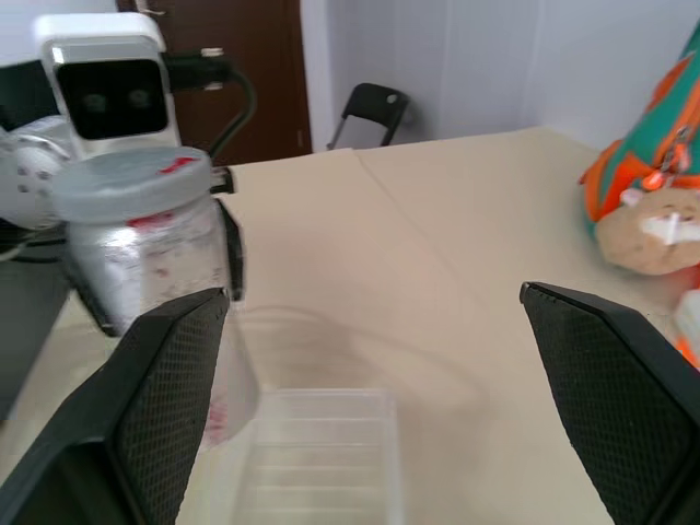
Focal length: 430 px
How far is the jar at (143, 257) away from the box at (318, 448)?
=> 17.9 centimeters.
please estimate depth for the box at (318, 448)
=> 26.7 centimeters.
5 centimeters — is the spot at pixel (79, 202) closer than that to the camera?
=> No.
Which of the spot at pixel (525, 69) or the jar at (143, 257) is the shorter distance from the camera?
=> The jar at (143, 257).
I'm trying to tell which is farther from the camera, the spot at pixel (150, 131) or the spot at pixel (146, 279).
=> The spot at pixel (150, 131).
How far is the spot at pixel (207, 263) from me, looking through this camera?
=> 15.7 centimeters.
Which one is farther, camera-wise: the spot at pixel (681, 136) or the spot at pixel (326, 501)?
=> The spot at pixel (681, 136).
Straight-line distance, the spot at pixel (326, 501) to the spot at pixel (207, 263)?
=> 16.2 centimeters.
